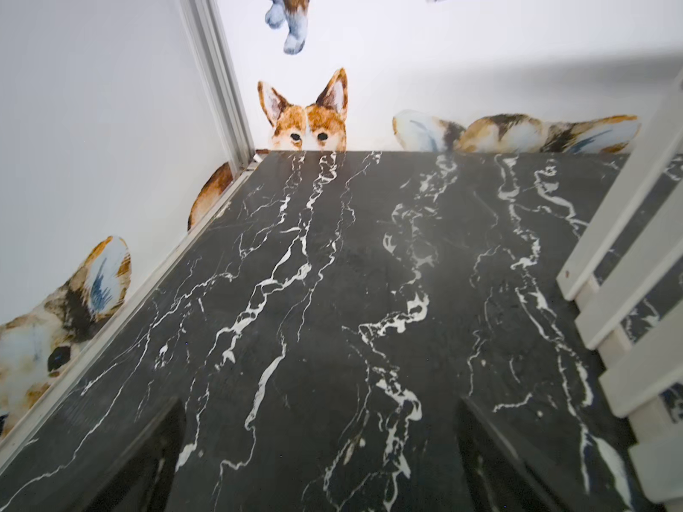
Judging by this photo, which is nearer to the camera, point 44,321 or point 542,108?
point 44,321

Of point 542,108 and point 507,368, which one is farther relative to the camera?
point 542,108

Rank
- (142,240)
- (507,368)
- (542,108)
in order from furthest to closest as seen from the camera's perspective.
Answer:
(542,108) → (142,240) → (507,368)

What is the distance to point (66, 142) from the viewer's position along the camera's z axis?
0.807ft

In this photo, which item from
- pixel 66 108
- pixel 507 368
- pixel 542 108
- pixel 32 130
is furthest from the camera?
pixel 542 108

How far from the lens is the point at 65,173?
0.817 ft

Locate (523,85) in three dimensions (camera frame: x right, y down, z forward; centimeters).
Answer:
(22.3, -19.7, 36.7)

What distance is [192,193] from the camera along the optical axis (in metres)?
0.41

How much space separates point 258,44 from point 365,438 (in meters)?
0.47

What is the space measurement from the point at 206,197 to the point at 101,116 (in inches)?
6.96

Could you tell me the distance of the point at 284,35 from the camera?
38.7cm

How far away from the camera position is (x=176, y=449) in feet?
0.30

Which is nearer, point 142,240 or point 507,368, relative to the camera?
point 507,368

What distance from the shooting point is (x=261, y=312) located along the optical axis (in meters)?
0.24

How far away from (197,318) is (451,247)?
24.1cm

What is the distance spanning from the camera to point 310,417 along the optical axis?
0.602 ft

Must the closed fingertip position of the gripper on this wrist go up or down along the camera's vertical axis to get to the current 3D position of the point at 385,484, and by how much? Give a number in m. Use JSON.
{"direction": "down", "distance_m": 0.067}

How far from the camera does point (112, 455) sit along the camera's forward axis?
0.07 metres

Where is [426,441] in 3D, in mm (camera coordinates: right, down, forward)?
(48, 100, 172)

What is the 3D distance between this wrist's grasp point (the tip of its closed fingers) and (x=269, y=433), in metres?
0.11

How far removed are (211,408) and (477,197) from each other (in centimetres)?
32.0

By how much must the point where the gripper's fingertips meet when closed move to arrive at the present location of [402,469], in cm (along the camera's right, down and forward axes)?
(4.0, 6.1, 6.7)

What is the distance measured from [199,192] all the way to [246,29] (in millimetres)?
228

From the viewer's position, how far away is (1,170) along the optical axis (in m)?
0.20

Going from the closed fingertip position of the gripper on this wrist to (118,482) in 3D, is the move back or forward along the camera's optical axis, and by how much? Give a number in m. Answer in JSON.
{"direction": "back", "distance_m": 0.030}

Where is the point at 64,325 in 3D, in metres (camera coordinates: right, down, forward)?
(-0.272, 0.064, 0.262)

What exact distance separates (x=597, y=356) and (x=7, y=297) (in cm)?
44.5
